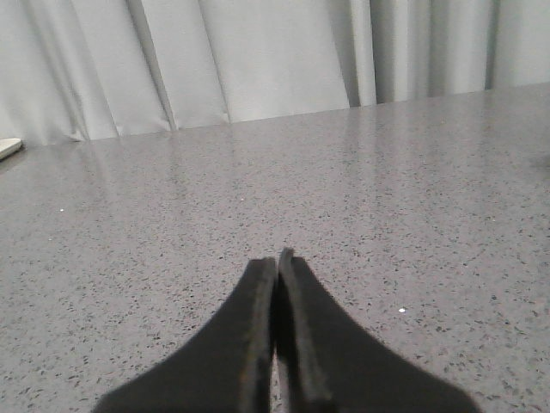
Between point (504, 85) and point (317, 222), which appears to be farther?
point (504, 85)

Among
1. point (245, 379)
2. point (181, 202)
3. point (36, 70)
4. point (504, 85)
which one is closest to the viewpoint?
point (245, 379)

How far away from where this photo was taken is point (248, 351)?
2.78 inches

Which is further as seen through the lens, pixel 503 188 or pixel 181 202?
pixel 181 202

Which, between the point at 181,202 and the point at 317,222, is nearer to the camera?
the point at 317,222

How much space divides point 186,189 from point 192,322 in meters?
0.21

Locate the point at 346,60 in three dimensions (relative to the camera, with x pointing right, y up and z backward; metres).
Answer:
(0.111, 0.199, -0.663)

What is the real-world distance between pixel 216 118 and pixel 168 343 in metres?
0.49

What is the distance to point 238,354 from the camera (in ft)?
0.23

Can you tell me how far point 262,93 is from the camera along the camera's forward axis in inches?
26.34

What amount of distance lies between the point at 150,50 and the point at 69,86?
0.15 m

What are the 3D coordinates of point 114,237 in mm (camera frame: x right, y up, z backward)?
(-135, -42, -356)

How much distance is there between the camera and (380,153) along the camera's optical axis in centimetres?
46.2

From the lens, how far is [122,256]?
32.3cm

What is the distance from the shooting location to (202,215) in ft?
1.23

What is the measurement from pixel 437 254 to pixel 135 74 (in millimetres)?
535

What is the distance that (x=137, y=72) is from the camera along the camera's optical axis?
64.5 centimetres

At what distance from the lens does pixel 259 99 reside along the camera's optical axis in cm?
67.3

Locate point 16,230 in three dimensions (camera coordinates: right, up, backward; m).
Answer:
(-0.241, -0.040, -0.396)

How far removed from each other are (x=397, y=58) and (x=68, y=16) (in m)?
0.50

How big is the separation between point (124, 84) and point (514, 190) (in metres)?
0.55

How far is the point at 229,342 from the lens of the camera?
0.242 feet

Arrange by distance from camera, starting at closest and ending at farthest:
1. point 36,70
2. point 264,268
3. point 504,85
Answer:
point 264,268 < point 36,70 < point 504,85
